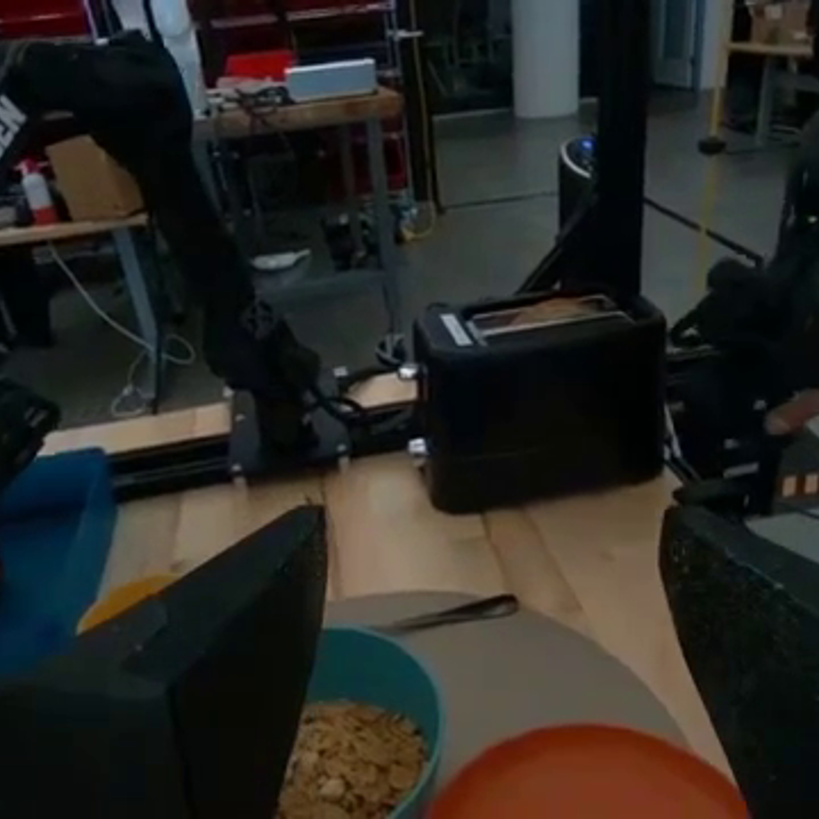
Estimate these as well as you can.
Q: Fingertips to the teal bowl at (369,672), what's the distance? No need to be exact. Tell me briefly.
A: The gap from the gripper tips to the teal bowl at (369,672) is around 15 inches.
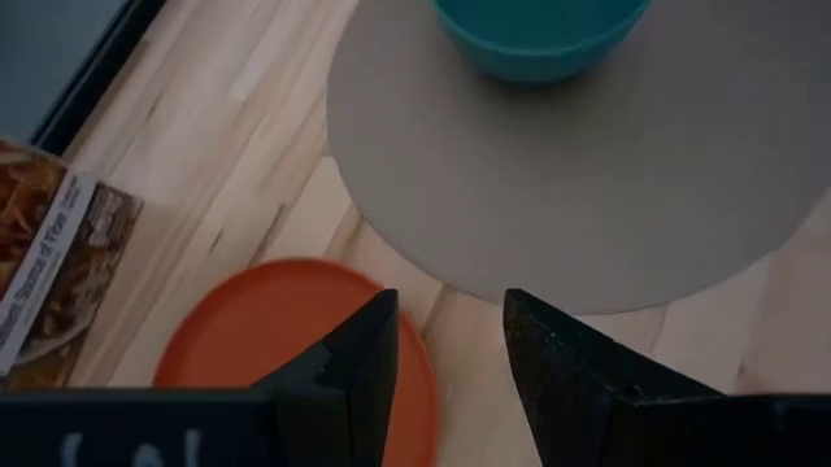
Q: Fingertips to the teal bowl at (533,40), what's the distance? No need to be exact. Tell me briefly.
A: The gap from the gripper tips to the teal bowl at (533,40) is around 12 inches.
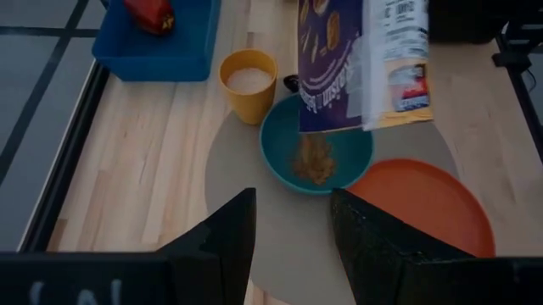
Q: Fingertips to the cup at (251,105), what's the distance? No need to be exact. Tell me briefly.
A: The gap from the gripper tips to the cup at (251,105) is around 11 inches.
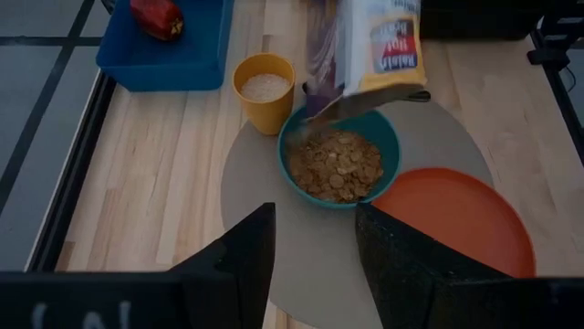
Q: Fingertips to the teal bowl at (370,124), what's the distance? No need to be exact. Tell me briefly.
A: The gap from the gripper tips to the teal bowl at (370,124) is around 12 inches.
